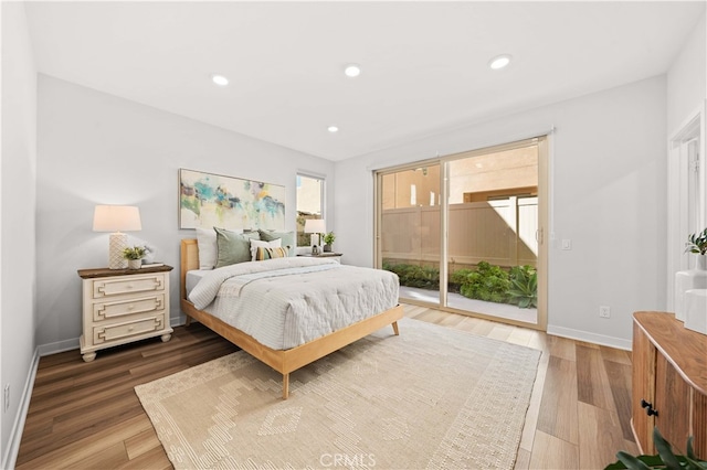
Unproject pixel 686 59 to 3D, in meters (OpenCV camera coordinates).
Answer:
(2.43, -1.29, 2.02)

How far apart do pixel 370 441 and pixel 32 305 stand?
2757 mm

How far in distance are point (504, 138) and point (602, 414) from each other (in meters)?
2.74

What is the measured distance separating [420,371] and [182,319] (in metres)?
2.73

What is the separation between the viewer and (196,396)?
5.92 feet

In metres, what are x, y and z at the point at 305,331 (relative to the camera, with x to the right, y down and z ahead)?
(-0.33, 0.67, 1.91)

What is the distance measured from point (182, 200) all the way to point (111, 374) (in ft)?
6.17

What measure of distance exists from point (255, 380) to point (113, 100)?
3061mm

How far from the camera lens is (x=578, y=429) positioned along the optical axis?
5.06 feet

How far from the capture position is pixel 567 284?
2.88 m

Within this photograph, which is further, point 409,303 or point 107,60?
point 409,303

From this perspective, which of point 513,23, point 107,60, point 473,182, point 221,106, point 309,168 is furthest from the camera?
point 309,168

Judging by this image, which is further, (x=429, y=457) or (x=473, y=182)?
(x=473, y=182)

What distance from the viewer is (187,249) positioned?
3.24 meters

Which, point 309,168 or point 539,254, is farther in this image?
point 309,168

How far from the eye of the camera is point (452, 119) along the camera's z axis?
3.39m

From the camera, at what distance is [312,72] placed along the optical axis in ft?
7.91

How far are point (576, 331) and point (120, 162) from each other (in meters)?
4.97

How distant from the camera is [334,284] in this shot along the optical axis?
88.2 inches

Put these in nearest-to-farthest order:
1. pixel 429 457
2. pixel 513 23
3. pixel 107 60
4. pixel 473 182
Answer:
pixel 429 457, pixel 513 23, pixel 107 60, pixel 473 182

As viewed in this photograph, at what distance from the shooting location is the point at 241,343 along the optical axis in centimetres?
215

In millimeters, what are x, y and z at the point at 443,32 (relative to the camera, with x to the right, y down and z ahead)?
(631, -1421, 1941)

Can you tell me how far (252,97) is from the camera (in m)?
2.85
